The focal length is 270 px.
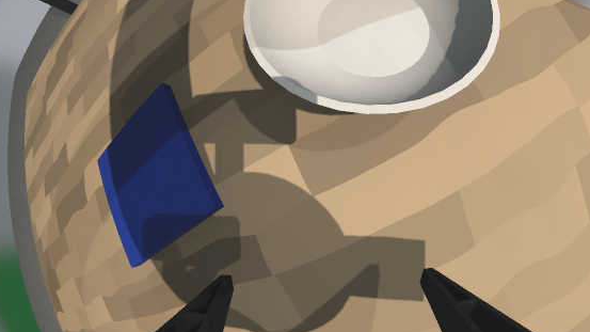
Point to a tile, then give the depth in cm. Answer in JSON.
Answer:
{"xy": [156, 178], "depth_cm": 14.2}

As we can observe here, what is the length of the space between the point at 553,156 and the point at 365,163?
3.78 inches

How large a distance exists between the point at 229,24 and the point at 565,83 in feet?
0.639

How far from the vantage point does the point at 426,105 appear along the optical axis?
0.076 meters

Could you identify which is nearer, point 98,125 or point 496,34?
point 496,34

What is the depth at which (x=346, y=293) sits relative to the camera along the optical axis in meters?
0.111

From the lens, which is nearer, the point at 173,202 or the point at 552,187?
the point at 552,187

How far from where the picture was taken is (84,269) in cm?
18.2

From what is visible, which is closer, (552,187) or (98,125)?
(552,187)

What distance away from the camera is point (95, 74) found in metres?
0.195

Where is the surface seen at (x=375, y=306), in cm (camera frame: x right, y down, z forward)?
(3.7, 6.4, 10.6)

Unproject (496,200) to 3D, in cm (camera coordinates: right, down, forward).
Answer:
(8.9, 1.5, 9.2)

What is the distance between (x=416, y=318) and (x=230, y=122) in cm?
13.5

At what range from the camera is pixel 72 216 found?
0.193m

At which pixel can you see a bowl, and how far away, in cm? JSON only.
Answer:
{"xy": [372, 38], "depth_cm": 11.1}

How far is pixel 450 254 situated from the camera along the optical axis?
0.097 metres

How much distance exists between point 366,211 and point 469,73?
7.0 centimetres

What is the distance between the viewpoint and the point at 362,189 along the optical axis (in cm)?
11.3

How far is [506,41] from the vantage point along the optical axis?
9.3 centimetres
